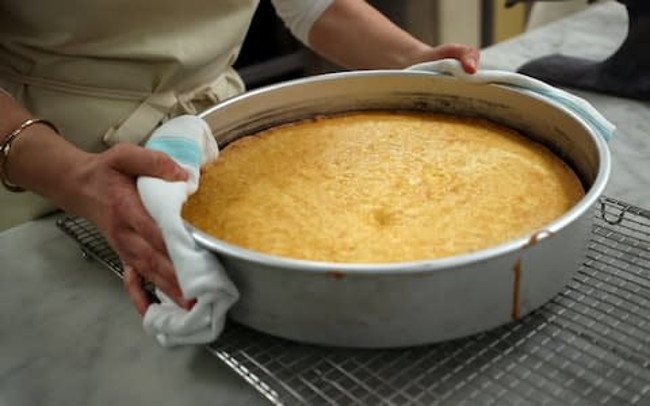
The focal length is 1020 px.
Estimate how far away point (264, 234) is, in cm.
88.6
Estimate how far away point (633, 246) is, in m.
0.916
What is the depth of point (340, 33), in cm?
126.7
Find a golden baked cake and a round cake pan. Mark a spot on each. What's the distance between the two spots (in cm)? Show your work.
Golden baked cake: at (381, 188), depth ≈ 95.0 cm
Round cake pan: at (420, 282), depth ≈ 73.5 cm
Difference across the image ≈ 7.2 cm
Depth difference = 95.0 - 73.5 = 21.5 cm
Total distance = √(difference across the image² + depth difference²) = √(7.2² + 21.5²) = 22.7 cm
